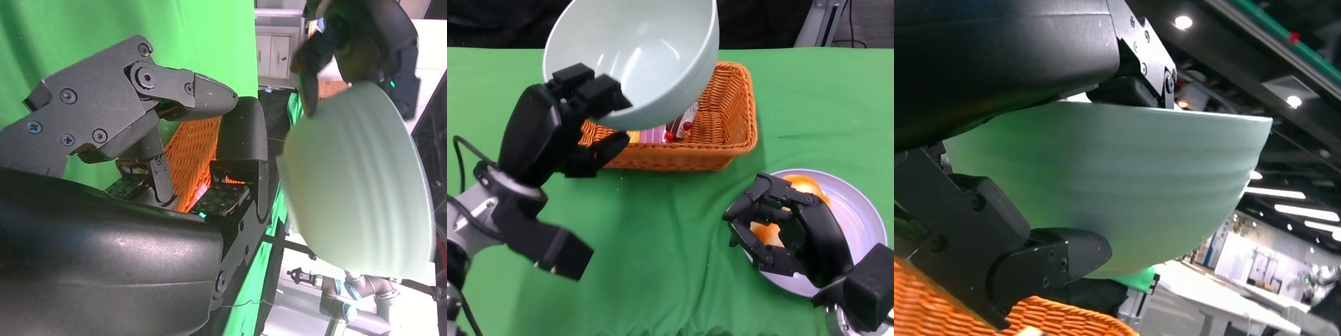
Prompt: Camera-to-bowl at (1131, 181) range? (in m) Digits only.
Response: 0.10

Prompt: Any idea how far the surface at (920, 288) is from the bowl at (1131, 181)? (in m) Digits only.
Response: 0.31

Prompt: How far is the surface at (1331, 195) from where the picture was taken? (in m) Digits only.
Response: 5.01

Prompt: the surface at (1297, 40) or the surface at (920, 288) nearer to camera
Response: surface at (920, 288)

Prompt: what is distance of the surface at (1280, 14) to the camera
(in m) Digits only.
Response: 3.11

